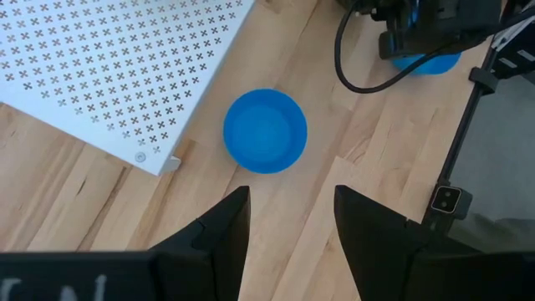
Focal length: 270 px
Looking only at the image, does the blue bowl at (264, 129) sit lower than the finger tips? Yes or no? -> No.
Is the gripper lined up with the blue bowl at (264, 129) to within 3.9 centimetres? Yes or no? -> No.
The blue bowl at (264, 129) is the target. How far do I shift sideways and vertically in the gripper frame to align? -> Left: 0.8 inches / down: 2.1 inches.
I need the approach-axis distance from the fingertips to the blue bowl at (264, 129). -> 12.4 inches.
